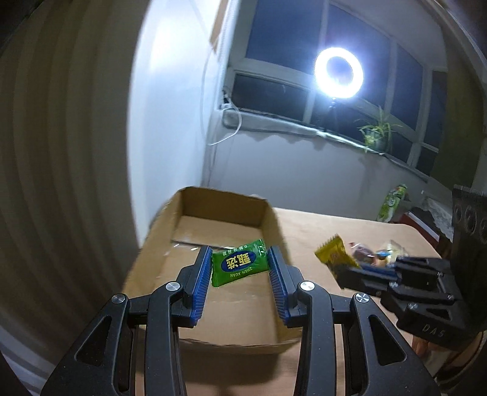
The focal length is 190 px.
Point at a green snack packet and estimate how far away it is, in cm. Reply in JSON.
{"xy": [239, 263], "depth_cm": 11.4}
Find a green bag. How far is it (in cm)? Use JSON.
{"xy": [391, 203], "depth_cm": 89.4}
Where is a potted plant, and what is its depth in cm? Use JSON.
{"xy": [376, 131], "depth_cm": 71.4}
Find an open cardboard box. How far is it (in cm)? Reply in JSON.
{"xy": [268, 219], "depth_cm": 32.4}
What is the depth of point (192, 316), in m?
0.064
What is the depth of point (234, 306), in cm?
21.0
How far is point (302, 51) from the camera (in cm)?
111.9
